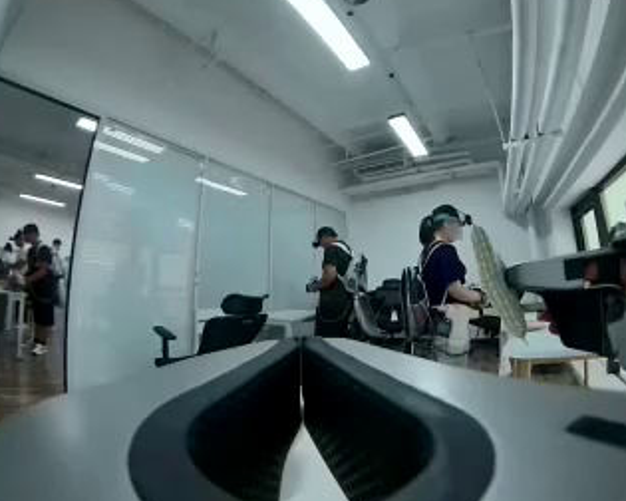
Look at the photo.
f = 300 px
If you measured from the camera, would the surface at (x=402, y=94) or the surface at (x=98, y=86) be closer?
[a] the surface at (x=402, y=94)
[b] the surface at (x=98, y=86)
[b] the surface at (x=98, y=86)
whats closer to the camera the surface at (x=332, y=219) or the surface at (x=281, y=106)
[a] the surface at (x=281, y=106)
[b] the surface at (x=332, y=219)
[a] the surface at (x=281, y=106)
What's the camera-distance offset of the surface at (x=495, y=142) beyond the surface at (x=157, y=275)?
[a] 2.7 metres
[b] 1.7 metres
[b] 1.7 metres
